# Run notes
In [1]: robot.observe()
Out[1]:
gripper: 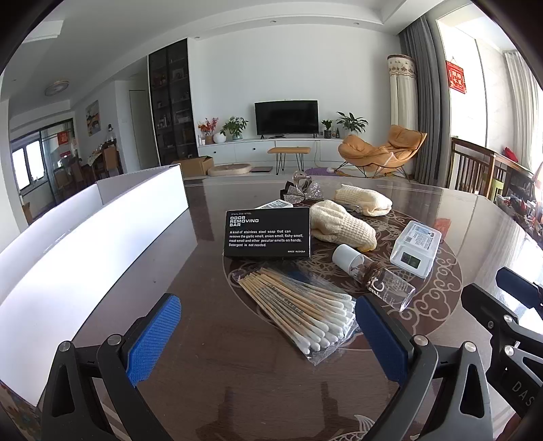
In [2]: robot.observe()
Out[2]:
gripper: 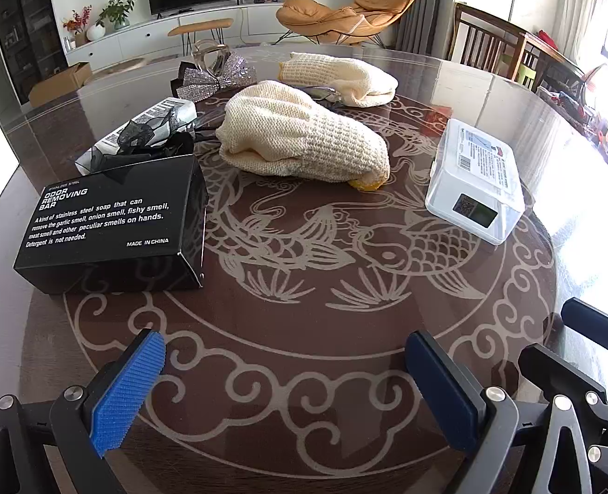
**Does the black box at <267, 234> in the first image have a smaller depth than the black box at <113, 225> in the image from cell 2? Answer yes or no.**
no

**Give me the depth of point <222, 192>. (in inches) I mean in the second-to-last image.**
about 20.1 in

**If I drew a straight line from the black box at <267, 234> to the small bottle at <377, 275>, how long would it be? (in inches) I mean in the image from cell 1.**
about 5.1 in

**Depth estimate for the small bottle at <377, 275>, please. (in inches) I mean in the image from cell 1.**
about 7.5 in

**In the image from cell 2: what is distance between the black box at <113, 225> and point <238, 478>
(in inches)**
about 4.5 in

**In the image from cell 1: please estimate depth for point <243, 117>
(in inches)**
about 104.9 in

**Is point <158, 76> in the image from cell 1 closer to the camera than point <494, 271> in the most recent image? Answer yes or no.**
no

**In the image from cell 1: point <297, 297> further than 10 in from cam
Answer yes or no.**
no

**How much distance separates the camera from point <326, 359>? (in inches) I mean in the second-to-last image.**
about 5.6 in

